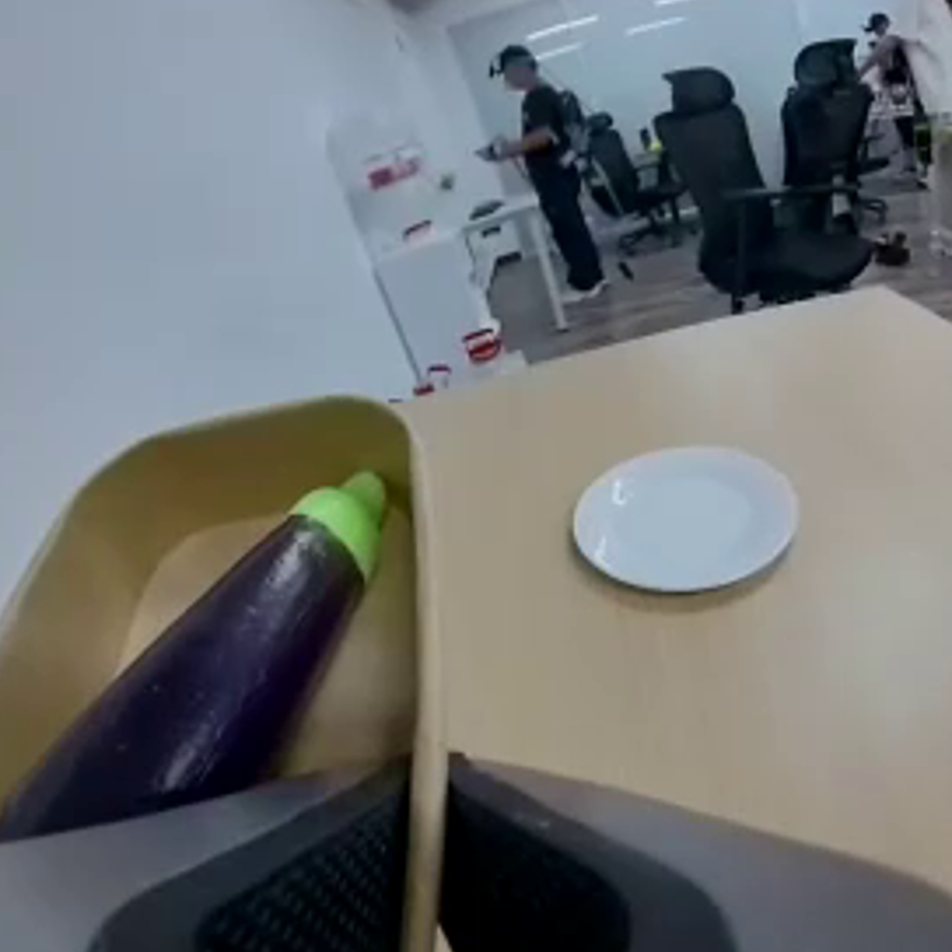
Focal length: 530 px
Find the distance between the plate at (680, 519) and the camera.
Roughly 335 millimeters
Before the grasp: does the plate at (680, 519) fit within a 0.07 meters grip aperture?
No
